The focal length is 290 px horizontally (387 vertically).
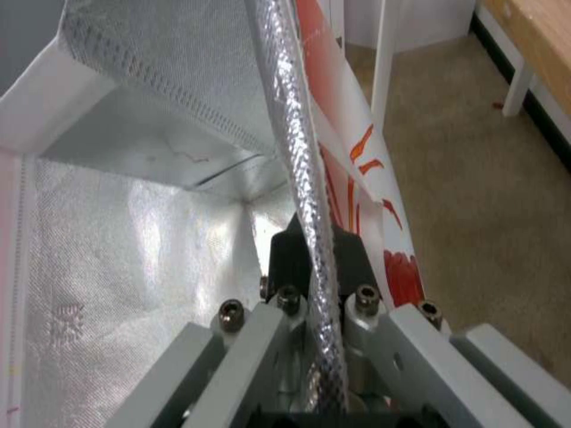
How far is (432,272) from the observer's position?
0.872m

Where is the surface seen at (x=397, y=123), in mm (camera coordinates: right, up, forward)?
(456, 289, 1175)

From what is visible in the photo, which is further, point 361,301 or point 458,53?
point 458,53

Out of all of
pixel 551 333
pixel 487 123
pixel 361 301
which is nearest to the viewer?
pixel 361 301

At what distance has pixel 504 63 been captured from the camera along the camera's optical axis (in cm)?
116.4

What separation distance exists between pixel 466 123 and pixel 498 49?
333mm

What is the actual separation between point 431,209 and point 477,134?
0.329 meters

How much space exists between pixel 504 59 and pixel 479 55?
10.7 centimetres

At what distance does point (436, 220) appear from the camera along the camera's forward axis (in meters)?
0.948

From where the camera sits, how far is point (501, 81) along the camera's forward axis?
115.6 cm

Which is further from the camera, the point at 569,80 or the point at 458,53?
the point at 458,53

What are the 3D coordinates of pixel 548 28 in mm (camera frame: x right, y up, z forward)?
(204, 110, 220)

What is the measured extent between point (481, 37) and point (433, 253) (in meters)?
0.893

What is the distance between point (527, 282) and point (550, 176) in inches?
12.99

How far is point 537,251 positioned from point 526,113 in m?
0.459

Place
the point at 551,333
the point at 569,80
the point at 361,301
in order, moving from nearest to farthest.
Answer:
the point at 361,301 < the point at 569,80 < the point at 551,333

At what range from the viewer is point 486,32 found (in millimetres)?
1242

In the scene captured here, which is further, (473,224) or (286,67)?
(473,224)

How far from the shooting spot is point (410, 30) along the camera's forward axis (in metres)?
1.322

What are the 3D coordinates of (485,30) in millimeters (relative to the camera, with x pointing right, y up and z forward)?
(879, 617, 1247)

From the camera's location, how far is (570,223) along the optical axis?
2.804 ft

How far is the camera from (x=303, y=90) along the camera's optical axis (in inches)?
3.98

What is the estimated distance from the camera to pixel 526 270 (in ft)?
2.692
